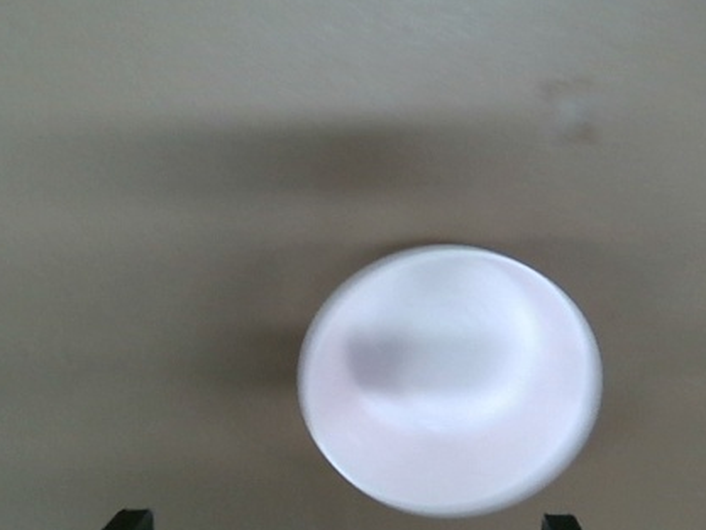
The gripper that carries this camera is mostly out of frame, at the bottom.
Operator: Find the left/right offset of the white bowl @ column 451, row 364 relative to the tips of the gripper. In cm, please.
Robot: About 3.9 centimeters to the right, I think.
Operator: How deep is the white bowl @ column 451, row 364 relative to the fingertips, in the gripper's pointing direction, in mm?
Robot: Estimated 156 millimeters.
